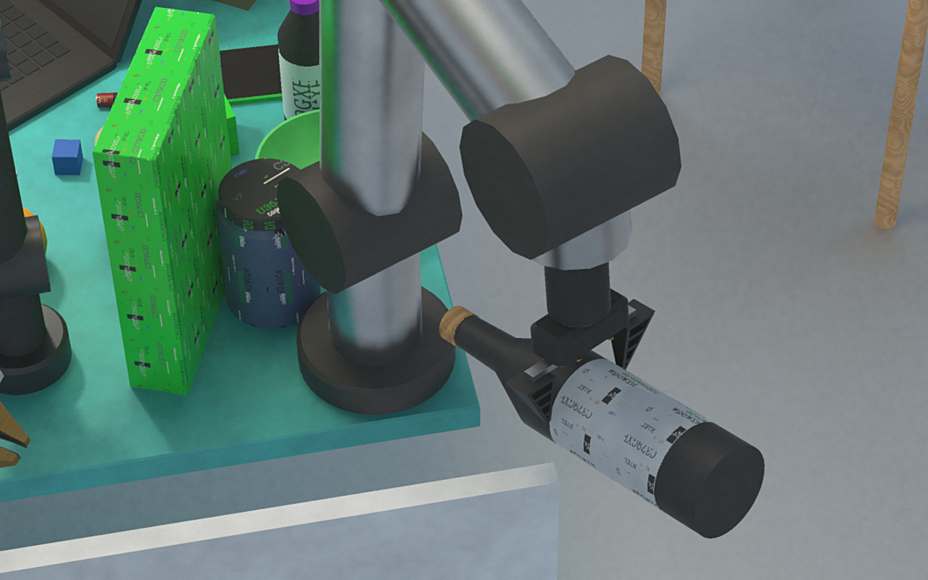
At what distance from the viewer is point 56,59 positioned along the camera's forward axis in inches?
100.60

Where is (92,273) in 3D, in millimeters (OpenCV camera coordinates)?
(-346, -15, 2371)

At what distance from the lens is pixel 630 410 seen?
1.89m

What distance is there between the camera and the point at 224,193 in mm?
2239

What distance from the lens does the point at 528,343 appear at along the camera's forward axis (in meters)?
1.98

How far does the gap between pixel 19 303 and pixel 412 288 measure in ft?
1.12

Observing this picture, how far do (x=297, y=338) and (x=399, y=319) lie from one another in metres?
0.11

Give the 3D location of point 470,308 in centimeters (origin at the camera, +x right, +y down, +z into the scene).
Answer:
(0.9, 2.3, 318.7)

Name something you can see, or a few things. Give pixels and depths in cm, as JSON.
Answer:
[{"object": "box", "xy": [166, 198], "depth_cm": 210.3}, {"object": "jar", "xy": [260, 248], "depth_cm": 223.6}]

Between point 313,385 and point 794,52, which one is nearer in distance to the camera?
point 313,385

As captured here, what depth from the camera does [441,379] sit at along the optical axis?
88.95 inches

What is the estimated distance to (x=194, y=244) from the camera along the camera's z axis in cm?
221.6

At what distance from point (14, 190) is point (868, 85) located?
1.63 meters

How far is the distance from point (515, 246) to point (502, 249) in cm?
143.5

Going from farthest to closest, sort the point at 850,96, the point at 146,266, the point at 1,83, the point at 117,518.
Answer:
the point at 850,96 > the point at 117,518 > the point at 1,83 > the point at 146,266

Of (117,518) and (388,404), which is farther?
(117,518)

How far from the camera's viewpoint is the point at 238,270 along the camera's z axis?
7.445 feet

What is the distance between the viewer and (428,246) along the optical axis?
215.4 centimetres
